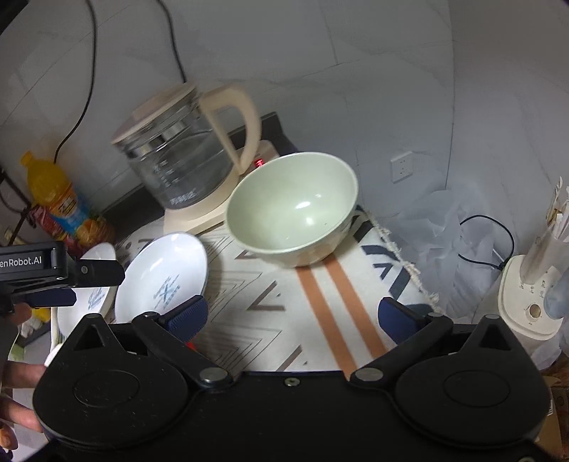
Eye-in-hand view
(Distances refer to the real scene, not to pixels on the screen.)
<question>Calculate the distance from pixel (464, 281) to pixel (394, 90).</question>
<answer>593 millimetres</answer>
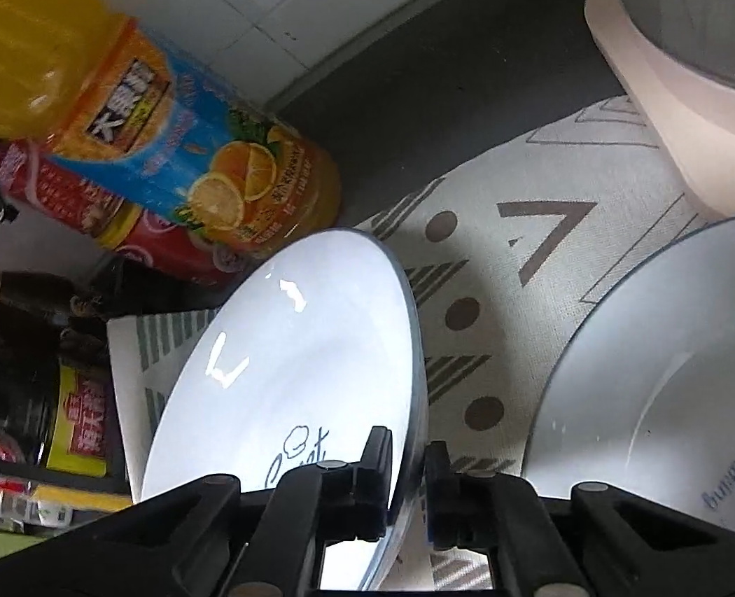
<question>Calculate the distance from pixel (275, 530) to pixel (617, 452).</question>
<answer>129 millimetres</answer>
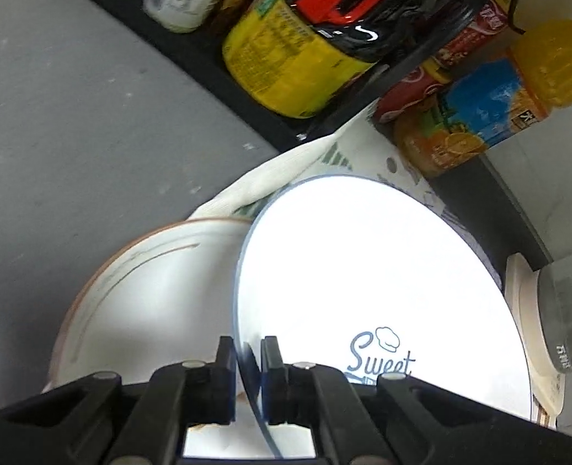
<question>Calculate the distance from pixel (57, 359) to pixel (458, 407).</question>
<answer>156 millimetres</answer>
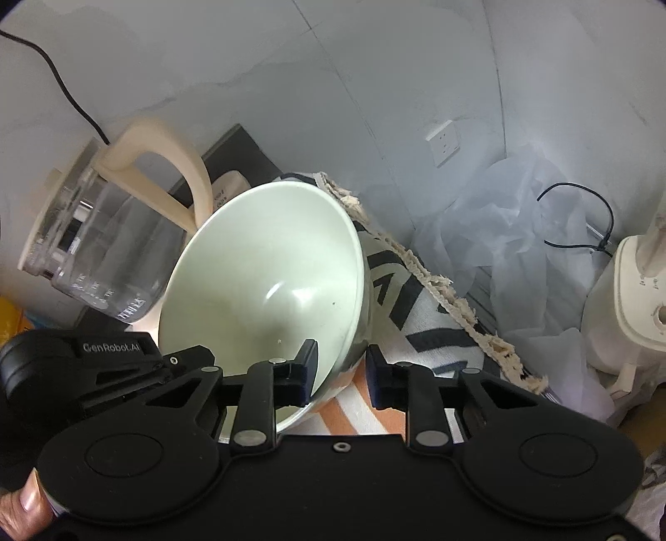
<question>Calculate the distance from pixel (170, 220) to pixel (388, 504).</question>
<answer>290 millimetres</answer>
